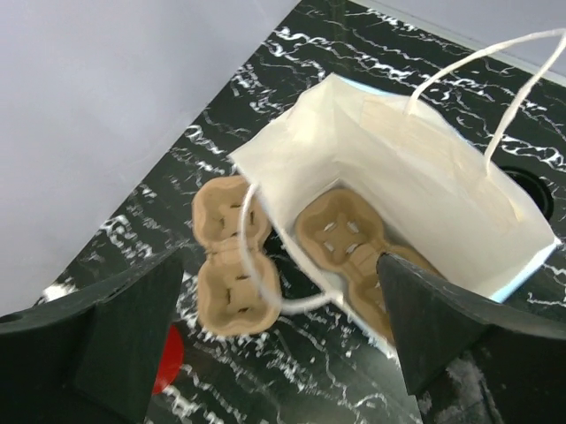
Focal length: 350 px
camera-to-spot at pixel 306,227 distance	19.0 inches.
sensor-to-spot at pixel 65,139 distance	18.1 inches.
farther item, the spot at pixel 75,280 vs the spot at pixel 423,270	The spot at pixel 75,280.
